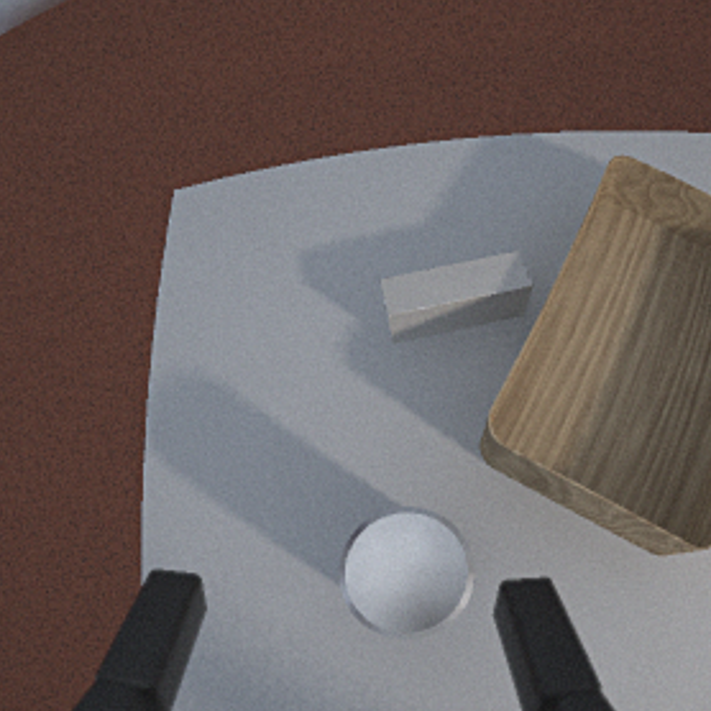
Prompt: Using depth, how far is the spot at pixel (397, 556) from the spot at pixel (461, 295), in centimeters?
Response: ~21 cm

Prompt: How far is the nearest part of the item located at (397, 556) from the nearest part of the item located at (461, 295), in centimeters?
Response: ~15 cm

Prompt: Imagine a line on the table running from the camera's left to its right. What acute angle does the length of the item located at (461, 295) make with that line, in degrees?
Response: ~10 degrees

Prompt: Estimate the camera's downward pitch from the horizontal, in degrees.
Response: ~64 degrees

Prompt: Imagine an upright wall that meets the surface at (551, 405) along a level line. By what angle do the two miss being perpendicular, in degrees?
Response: ~0 degrees

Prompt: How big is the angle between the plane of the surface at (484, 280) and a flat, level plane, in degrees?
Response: ~1 degree

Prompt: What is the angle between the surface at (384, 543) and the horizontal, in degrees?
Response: ~0 degrees

